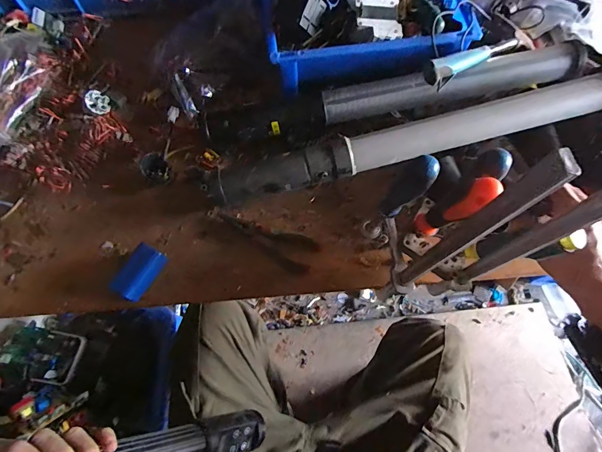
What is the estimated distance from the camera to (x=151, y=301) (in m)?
0.46

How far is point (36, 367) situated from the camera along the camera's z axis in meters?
0.66

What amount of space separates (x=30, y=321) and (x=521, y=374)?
4.381ft

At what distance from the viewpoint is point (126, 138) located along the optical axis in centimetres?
50.3

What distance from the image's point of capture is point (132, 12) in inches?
24.65

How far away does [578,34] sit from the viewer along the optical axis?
55.7 centimetres

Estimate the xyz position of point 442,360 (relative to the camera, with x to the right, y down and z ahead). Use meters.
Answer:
(0.249, 0.235, 0.598)

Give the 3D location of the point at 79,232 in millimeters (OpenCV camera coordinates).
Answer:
(-320, 9, 492)

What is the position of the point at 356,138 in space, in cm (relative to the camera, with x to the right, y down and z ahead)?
(7.6, -11.9, 46.7)

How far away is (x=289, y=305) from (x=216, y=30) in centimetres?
86.2

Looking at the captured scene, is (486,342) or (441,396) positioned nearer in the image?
(441,396)

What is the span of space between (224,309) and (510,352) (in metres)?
0.96

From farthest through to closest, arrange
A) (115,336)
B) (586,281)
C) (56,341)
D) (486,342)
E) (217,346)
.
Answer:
(486,342), (115,336), (56,341), (217,346), (586,281)

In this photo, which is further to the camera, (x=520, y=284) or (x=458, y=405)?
(x=520, y=284)

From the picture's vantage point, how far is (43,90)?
54.6 cm

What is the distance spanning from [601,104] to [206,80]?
567 mm

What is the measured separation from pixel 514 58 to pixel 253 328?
630 mm

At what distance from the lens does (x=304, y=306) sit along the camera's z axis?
1.17 metres

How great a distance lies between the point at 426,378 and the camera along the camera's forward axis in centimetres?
58.6

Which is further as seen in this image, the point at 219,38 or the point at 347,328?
the point at 347,328

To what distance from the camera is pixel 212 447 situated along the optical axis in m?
0.39

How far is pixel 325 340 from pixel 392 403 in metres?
0.55

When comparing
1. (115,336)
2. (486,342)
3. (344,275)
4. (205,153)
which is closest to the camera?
(344,275)
